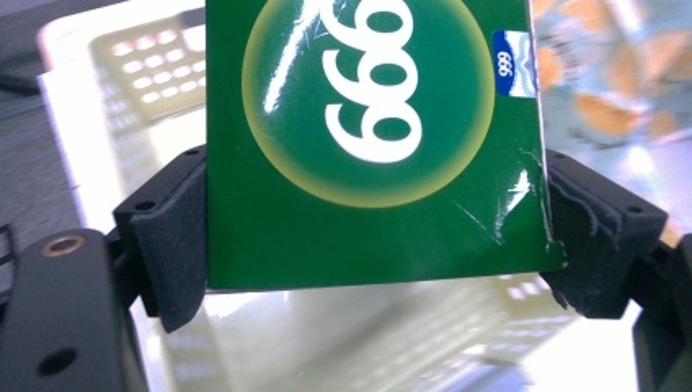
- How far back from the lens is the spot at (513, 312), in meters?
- roughly 0.255 m
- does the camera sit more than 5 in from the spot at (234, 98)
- nope
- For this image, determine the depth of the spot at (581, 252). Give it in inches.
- roughly 2.9 in
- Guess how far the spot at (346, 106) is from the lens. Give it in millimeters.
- roughly 85 mm
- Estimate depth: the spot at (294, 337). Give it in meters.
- roughly 0.236 m
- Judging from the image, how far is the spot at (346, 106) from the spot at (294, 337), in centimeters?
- roughly 19.3 cm
